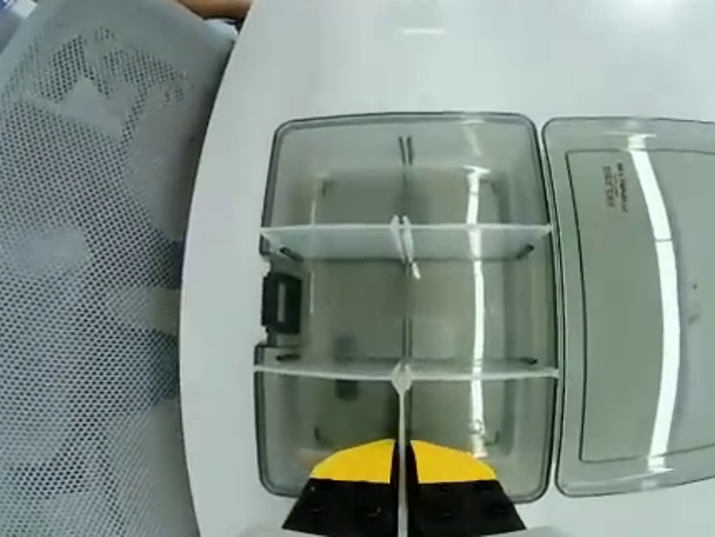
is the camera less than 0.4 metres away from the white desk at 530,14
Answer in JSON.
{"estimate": true}

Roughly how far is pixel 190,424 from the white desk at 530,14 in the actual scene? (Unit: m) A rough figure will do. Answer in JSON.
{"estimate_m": 0.37}

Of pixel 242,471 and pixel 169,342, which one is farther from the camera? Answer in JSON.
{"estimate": "pixel 169,342"}

